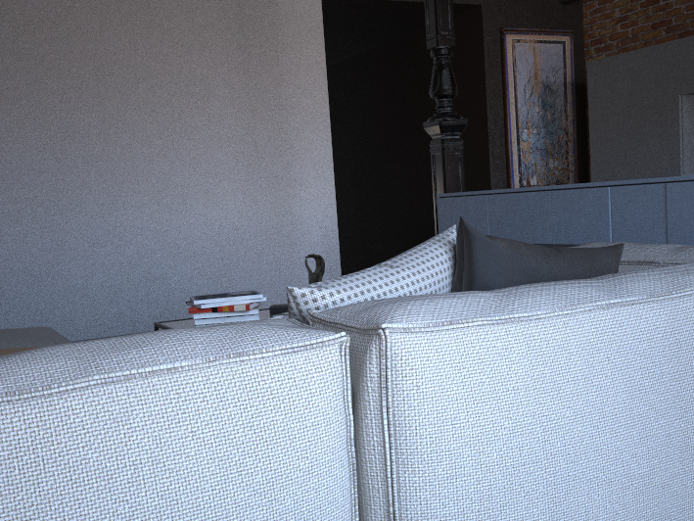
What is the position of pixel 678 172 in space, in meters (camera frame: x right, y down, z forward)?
(2.38, -0.63, 6.24)

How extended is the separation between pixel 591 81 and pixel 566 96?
0.91 metres

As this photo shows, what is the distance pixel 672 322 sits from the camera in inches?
59.1

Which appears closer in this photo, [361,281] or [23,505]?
[23,505]

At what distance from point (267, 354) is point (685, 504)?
0.80m

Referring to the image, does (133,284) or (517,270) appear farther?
(133,284)

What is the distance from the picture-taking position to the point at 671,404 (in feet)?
4.81

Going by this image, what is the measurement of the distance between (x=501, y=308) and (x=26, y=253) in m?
5.15

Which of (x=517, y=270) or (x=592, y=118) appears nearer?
(x=517, y=270)

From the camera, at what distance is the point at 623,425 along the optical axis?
1.42 metres

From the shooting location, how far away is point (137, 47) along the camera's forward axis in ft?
20.5

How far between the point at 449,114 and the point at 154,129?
2312mm

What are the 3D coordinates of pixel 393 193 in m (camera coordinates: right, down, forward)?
(0.49, -0.70, 9.16)

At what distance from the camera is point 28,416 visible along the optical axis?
41.1 inches

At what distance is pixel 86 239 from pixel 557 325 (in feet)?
17.0

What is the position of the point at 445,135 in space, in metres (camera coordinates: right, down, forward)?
(0.58, -0.73, 5.11)

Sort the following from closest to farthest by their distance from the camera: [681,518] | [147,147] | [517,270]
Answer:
[681,518] < [517,270] < [147,147]

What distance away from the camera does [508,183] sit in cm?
766

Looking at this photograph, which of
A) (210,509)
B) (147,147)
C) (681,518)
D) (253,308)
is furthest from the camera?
(147,147)

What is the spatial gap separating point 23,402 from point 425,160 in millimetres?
7676

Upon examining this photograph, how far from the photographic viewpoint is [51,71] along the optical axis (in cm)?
599

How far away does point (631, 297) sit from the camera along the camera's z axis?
1502 mm

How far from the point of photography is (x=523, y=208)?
4188mm
